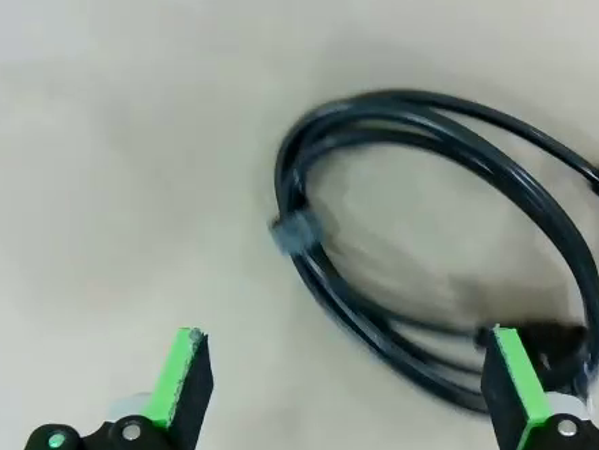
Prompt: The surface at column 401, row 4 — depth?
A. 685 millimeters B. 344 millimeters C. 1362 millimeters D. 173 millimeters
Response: D

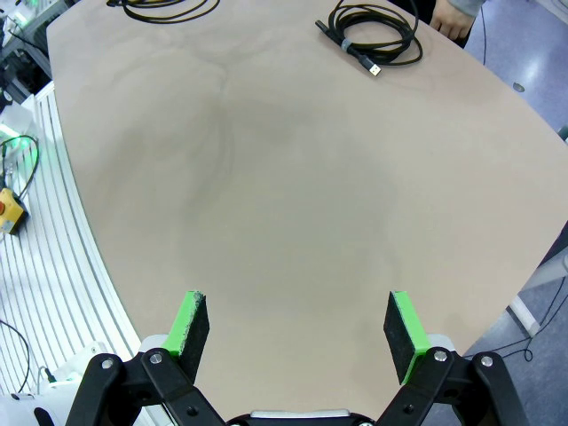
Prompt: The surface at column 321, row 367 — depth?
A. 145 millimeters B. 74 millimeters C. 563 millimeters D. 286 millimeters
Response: D

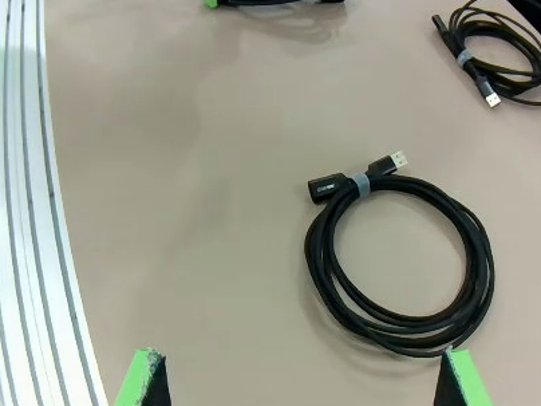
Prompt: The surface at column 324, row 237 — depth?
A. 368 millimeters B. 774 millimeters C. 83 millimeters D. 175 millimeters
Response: A

